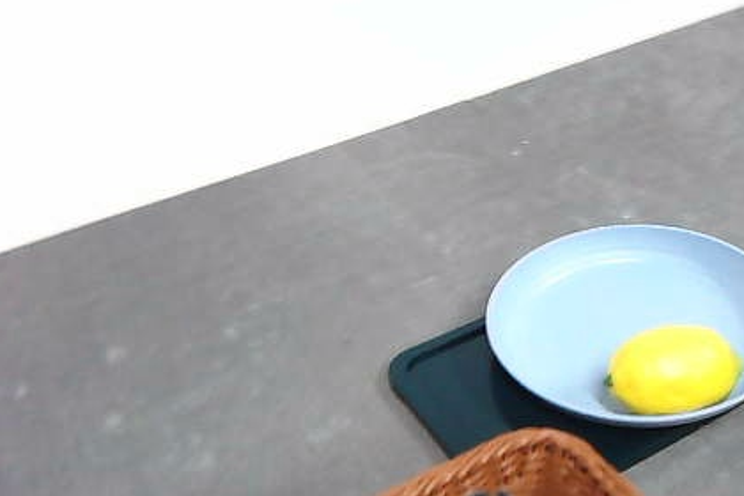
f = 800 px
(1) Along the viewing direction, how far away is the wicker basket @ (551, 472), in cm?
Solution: Roughly 41.9cm.
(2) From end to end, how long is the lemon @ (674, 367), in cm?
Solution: It's about 7.7cm long.
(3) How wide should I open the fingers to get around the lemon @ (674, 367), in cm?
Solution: That'd be about 5.5cm.
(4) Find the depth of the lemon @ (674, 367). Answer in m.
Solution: It's 0.463m away.
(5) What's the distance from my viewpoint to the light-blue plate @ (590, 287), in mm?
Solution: Depth: 607mm.
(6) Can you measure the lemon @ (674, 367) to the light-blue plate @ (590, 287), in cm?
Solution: Roughly 15.8cm in a straight line.
